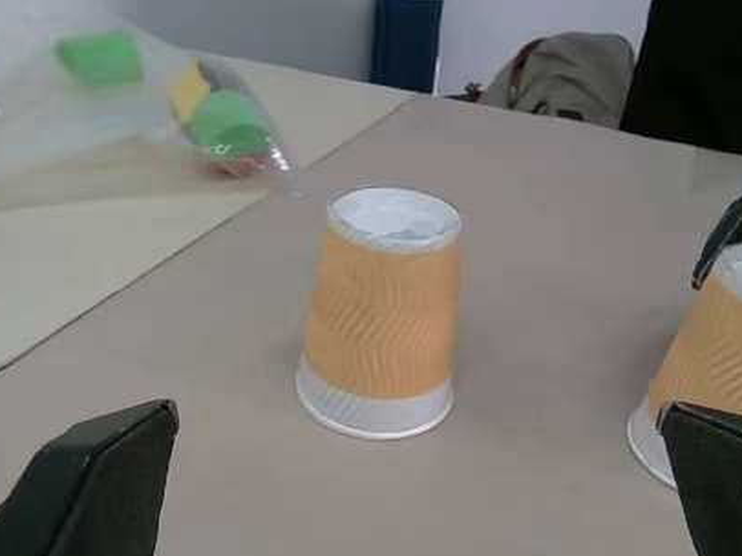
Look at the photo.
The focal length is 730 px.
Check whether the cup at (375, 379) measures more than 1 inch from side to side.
yes
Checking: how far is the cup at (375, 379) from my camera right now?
11 inches
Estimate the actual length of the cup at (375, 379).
4 inches
